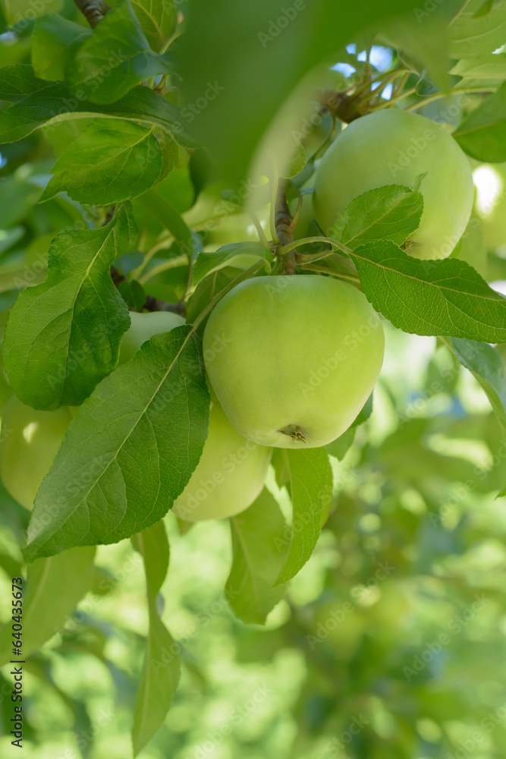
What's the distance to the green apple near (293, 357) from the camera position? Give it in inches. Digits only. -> 14.6
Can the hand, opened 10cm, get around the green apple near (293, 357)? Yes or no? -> Yes
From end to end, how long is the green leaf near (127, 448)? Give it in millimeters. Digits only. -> 108
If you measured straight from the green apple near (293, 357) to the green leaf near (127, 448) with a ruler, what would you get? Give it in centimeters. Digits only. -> 7.4
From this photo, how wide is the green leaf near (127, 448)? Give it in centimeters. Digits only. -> 5.0
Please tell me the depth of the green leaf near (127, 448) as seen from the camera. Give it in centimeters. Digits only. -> 37.9
